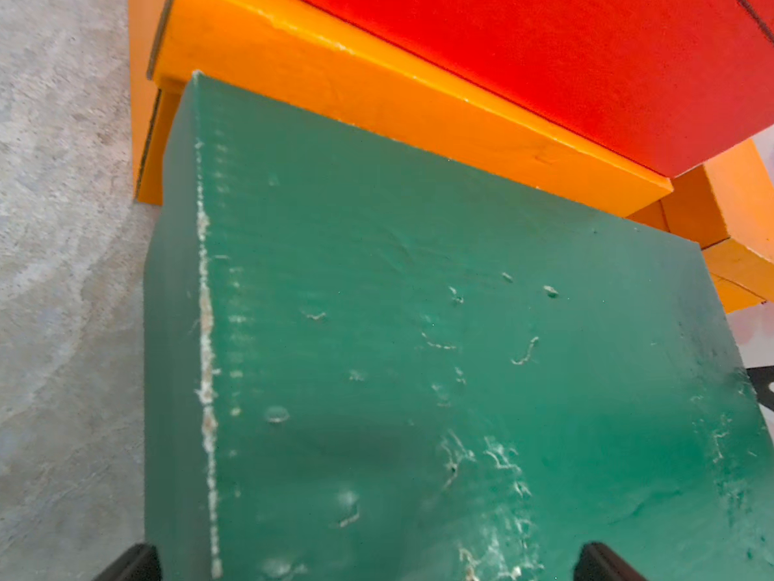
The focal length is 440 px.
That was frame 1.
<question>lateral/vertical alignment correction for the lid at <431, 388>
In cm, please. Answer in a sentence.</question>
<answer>Getting the TCP in line with the lid at <431, 388> takes 1.7 cm right and 1.3 cm up.</answer>
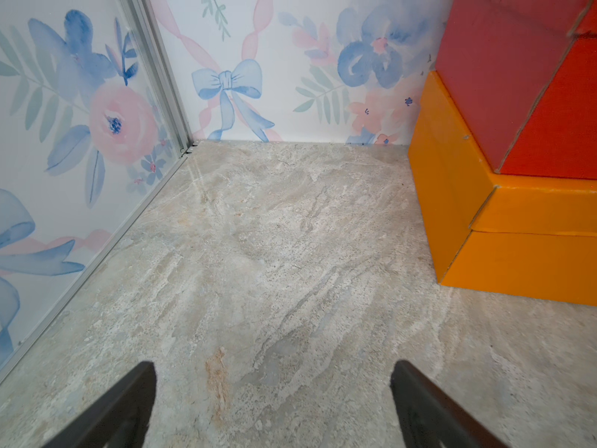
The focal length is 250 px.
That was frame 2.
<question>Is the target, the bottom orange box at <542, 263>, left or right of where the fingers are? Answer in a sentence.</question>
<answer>With respect to the fingers, the bottom orange box at <542, 263> is located on the right.</answer>
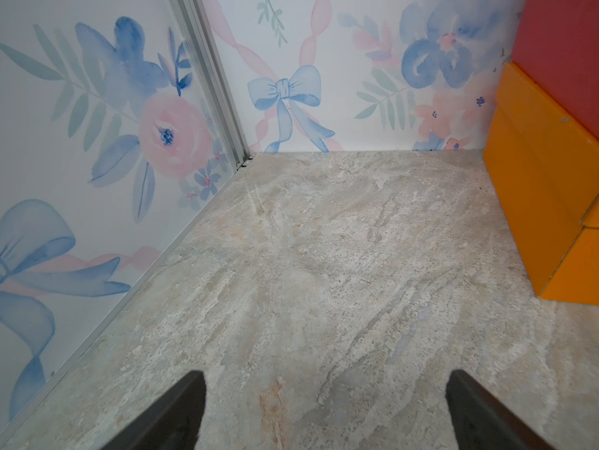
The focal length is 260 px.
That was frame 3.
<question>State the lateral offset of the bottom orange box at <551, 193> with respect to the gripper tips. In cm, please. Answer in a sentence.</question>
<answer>For the fingers to line up with the bottom orange box at <551, 193>, the hand should shift 17.6 cm right.</answer>
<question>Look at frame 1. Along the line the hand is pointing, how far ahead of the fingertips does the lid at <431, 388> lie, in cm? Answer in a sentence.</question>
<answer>Only counting the approach direction, the lid at <431, 388> is forward of the fingertip plane by 4.1 cm.</answer>
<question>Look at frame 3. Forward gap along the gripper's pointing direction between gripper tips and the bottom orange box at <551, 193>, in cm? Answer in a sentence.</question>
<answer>The gripper's remaining advance to be level with the bottom orange box at <551, 193> is 13.3 cm.</answer>
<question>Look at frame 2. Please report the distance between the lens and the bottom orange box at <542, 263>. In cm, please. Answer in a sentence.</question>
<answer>The bottom orange box at <542, 263> appears at a camera distance of 20.5 cm.</answer>
